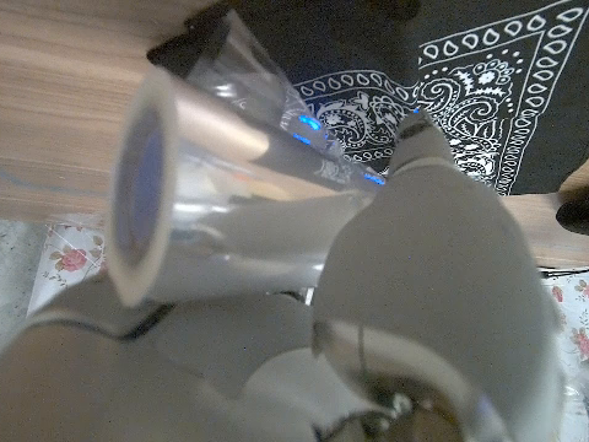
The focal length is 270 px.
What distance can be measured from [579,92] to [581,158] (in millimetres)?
102

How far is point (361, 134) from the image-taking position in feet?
0.743

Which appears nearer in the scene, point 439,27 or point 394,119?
point 439,27

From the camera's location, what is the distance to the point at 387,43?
145mm

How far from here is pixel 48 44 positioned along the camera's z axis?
0.571 feet

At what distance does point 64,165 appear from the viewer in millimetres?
331

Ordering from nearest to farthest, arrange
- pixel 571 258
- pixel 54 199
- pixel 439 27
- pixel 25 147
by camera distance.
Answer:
pixel 439 27 → pixel 25 147 → pixel 54 199 → pixel 571 258

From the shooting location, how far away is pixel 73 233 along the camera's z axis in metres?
0.665

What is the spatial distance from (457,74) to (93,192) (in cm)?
46.1

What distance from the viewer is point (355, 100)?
191 millimetres

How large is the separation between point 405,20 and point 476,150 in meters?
0.154

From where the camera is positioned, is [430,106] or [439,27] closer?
[439,27]

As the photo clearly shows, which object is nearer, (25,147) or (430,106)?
(430,106)

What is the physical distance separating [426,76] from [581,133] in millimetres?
145

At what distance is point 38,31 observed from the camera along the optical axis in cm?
16.6

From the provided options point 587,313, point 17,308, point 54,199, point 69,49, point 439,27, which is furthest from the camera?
point 587,313

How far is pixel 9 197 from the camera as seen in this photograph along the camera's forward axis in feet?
1.511

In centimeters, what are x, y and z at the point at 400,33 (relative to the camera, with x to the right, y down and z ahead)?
(5.5, -8.8, 14.0)

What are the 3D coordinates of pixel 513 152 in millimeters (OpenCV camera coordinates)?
(197, -56, 235)

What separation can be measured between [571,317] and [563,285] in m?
0.090

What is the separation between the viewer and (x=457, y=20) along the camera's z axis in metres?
0.135

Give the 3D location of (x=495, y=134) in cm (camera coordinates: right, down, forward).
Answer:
(16.2, -6.4, 21.1)

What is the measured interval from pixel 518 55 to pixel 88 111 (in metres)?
0.301
